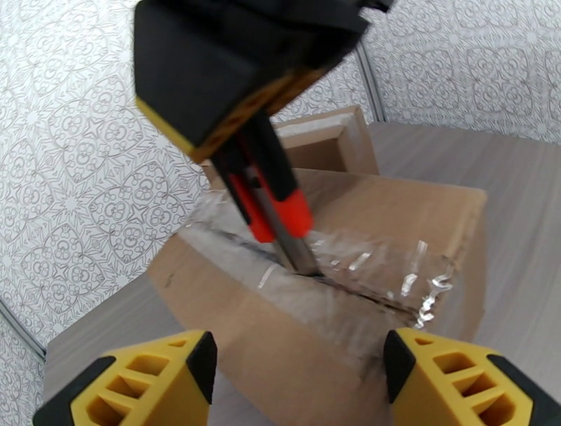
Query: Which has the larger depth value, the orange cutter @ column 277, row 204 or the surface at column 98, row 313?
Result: The surface at column 98, row 313.
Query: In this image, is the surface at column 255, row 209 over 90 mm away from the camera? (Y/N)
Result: Y.
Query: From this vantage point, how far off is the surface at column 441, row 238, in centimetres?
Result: 11.7 cm.
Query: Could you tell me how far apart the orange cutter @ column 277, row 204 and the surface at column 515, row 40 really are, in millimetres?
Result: 656 mm.
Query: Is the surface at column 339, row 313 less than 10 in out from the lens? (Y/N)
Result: Y.
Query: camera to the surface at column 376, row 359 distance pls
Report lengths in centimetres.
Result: 9.9 cm.
